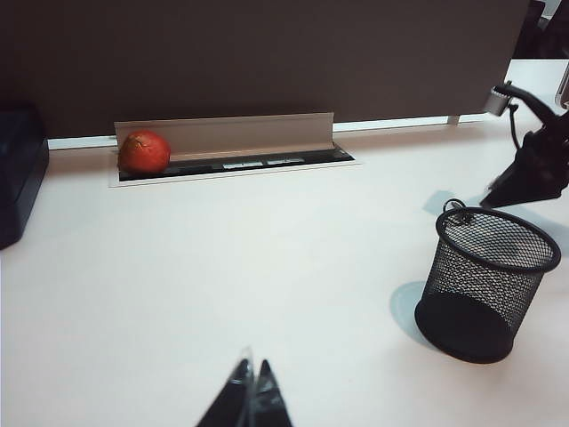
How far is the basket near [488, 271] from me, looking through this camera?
About 28.4 cm
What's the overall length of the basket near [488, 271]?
About 12.7 cm
